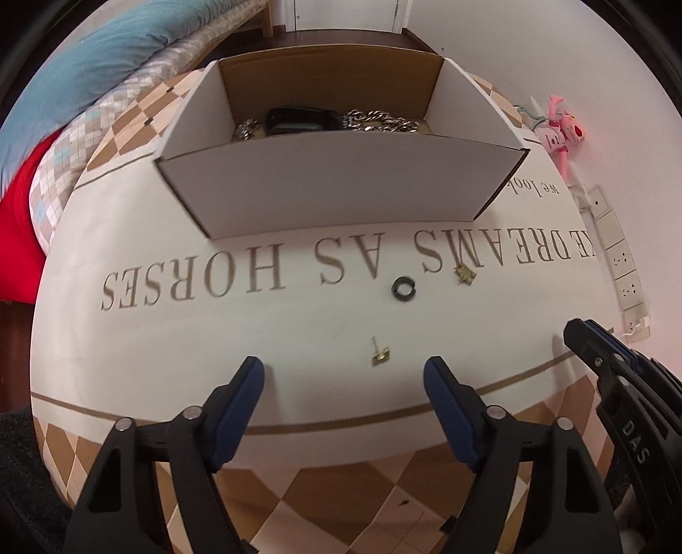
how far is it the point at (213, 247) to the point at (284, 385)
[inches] Approximately 4 in.
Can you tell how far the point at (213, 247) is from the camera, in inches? Approximately 6 in.
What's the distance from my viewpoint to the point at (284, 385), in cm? Approximately 12 cm.
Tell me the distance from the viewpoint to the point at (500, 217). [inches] Approximately 7 in.
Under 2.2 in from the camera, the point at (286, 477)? No.
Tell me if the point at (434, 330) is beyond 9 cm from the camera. Yes.
